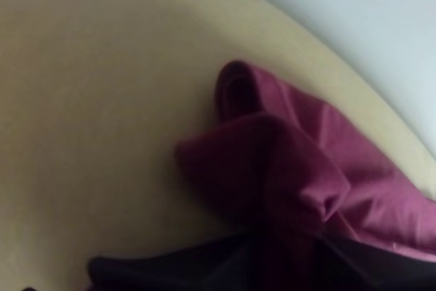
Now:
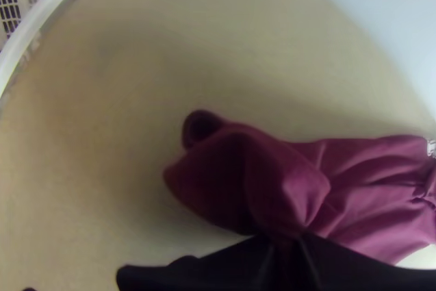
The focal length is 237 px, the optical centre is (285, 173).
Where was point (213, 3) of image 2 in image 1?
out of view
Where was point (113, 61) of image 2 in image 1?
out of view
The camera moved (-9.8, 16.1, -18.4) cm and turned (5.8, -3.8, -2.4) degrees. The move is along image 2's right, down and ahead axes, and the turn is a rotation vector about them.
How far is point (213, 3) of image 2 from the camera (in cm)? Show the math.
In image 1: out of view, so can't triangulate
Depth by eye ≈ 18.3 cm
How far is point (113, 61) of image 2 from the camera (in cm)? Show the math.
In image 1: out of view, so can't triangulate
Depth by eye ≈ 13.0 cm
